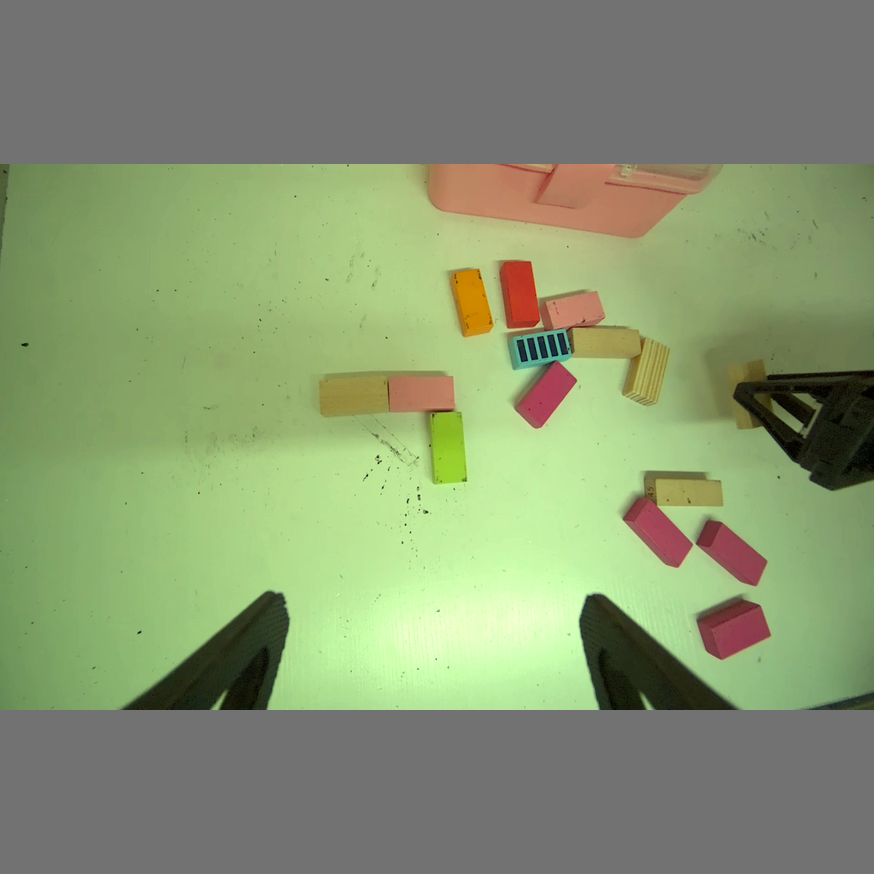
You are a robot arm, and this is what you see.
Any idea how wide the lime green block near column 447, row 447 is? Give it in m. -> About 0.031 meters
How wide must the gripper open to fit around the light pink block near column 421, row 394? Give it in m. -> About 0.031 meters
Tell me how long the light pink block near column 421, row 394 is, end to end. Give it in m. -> About 0.059 meters
